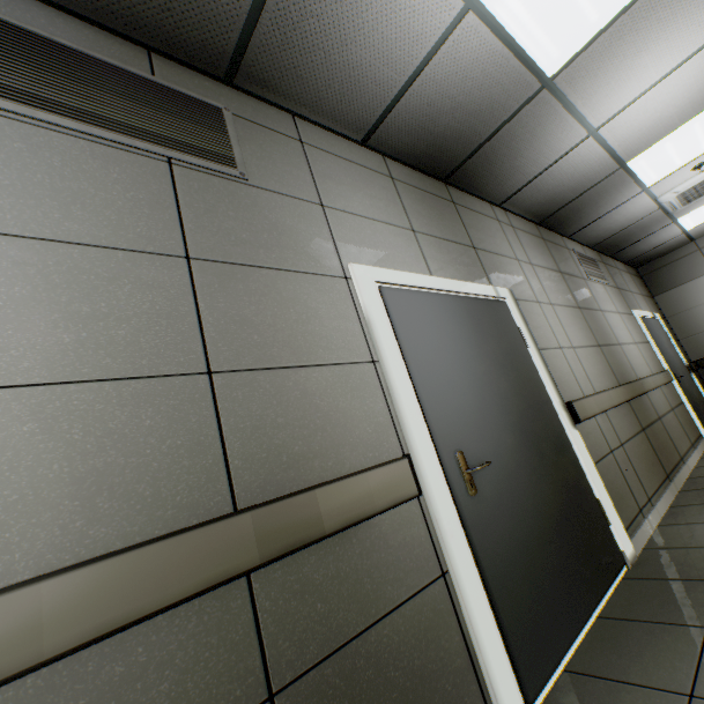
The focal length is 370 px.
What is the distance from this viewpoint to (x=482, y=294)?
2.86 metres

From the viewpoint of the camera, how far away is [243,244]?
1.66 meters

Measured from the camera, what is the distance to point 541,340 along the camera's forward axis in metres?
3.25

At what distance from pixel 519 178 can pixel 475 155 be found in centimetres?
78

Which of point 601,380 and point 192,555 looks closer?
point 192,555

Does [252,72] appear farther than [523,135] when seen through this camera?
No

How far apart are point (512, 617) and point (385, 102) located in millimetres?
2988

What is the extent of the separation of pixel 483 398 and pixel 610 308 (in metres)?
4.20

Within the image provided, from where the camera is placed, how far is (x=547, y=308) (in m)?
3.67

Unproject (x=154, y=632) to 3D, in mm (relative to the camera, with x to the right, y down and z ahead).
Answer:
(-508, 721, 959)

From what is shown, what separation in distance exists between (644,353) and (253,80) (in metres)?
5.99

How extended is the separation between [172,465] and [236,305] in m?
0.65

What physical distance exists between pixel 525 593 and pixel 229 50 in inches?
122

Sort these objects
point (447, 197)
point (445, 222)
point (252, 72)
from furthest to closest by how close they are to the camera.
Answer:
1. point (447, 197)
2. point (445, 222)
3. point (252, 72)

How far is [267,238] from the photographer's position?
5.79 feet

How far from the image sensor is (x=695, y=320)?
724 centimetres

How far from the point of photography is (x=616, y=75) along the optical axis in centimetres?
276

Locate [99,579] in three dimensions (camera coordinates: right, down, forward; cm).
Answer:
(-61, 55, 90)

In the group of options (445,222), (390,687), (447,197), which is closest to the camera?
(390,687)

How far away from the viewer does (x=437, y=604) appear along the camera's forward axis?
1506 mm

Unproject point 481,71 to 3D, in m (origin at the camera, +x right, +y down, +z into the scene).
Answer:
(0.85, -1.84, 2.40)

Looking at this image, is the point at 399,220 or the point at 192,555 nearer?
the point at 192,555

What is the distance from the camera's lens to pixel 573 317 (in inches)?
160
